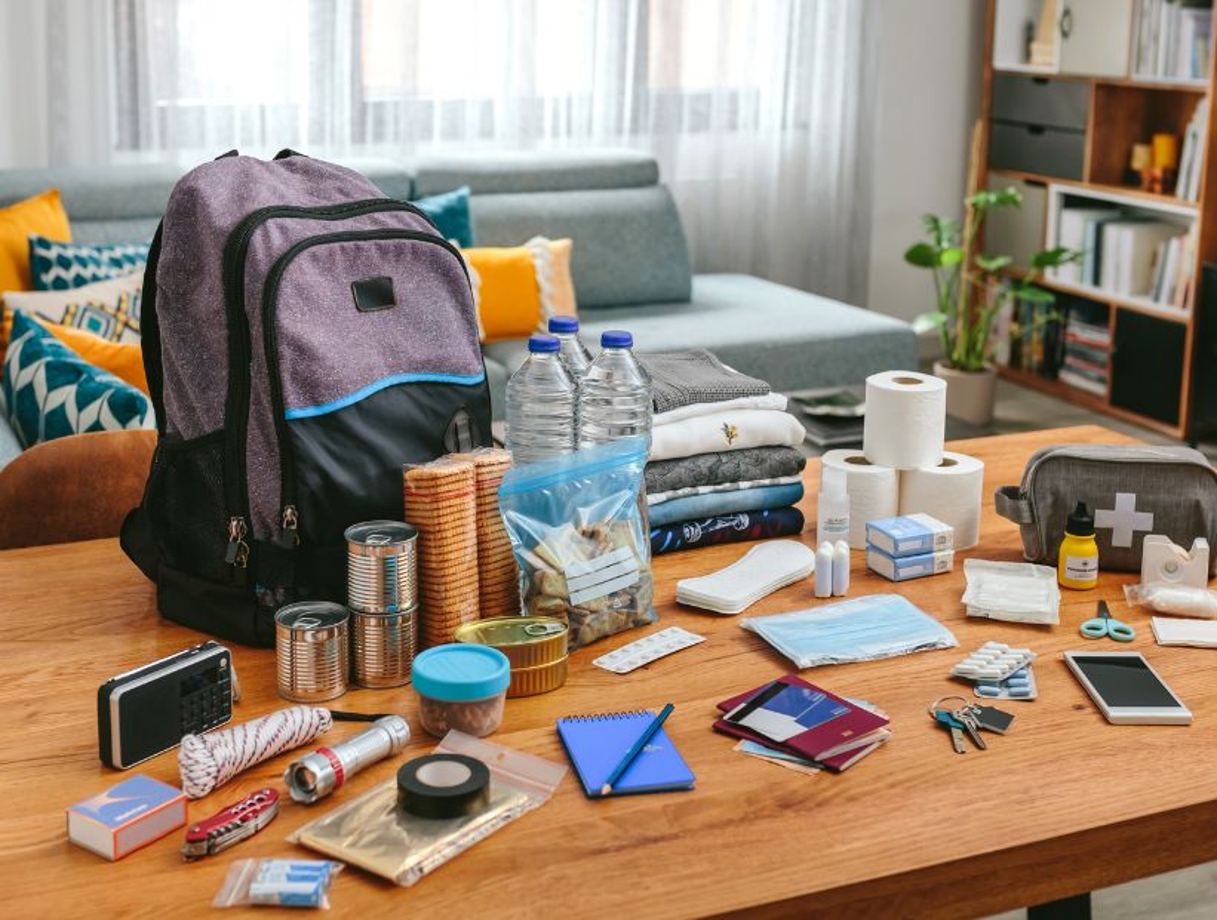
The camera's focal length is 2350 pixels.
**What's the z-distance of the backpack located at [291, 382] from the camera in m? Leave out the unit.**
1.85

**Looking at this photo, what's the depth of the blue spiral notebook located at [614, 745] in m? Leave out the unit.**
1.72

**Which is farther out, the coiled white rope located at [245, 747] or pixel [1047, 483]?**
pixel [1047, 483]

